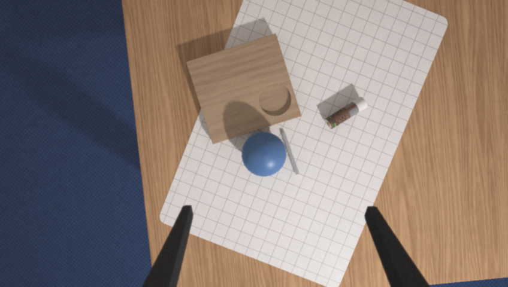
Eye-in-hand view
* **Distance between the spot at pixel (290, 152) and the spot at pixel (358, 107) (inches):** 5.3
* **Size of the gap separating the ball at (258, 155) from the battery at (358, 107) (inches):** 3.4
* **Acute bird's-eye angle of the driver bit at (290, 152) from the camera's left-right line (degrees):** 71
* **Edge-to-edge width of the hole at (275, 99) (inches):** 2.1
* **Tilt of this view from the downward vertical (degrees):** 2
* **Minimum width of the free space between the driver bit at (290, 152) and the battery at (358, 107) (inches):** 2.8
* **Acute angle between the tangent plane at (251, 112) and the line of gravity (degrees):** 90
